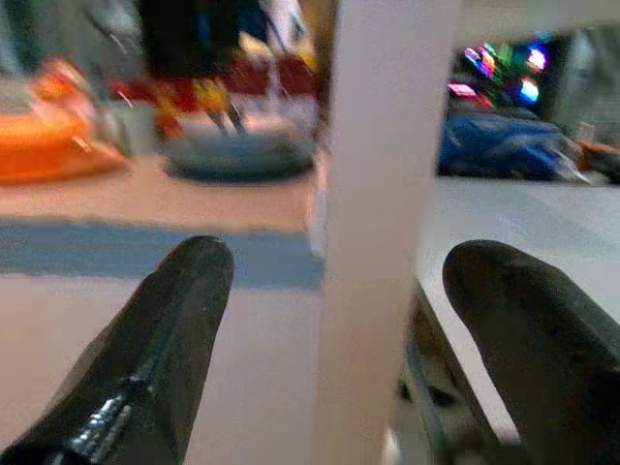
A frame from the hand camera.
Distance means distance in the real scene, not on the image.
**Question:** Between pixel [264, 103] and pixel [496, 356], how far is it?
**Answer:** Just about 63.6 centimetres.

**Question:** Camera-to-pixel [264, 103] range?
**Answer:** 66.2 centimetres.

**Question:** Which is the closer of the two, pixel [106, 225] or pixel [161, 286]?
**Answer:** Looks like pixel [161, 286].

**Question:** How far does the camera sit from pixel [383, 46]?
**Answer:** Looks like 30.5 centimetres.

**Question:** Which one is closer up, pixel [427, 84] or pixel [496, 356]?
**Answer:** Pixel [496, 356] is closer.

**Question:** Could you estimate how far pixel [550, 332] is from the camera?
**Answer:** Maybe 6.6 centimetres.

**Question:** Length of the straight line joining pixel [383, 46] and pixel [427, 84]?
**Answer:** 4.7 centimetres

